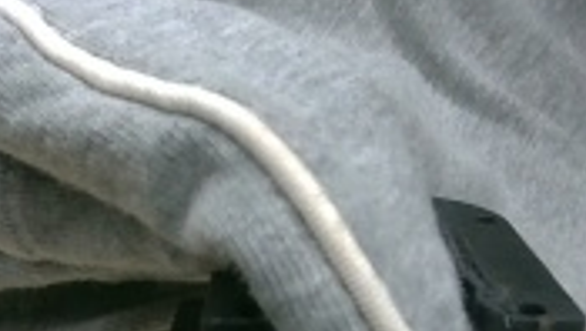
Who's closer to the camera, the spot at pixel x=386, y=319 or the spot at pixel x=78, y=215?
(A) the spot at pixel x=386, y=319
(B) the spot at pixel x=78, y=215
A
Guess how far the grey fabric near x=262, y=142 is from the lens.
(A) 78 mm
(B) 136 mm
(C) 45 mm
(D) 237 mm
A
How far does the camera sit from the spot at pixel x=252, y=142?
(A) 78 mm
(B) 51 mm
(C) 22 mm
(D) 33 mm
A
Using depth, how far is the spot at pixel x=41, y=85 from the grey fabric near x=262, y=142?
(A) 8 mm
(B) 14 mm
(C) 28 mm
C
What is the true 3D distance from the spot at pixel x=386, y=319 to the spot at pixel x=276, y=208?
(A) 29 mm
(B) 16 mm
B
I want to know how far the spot at pixel x=276, y=208 is from the camera.
(A) 150 mm
(B) 77 mm
B
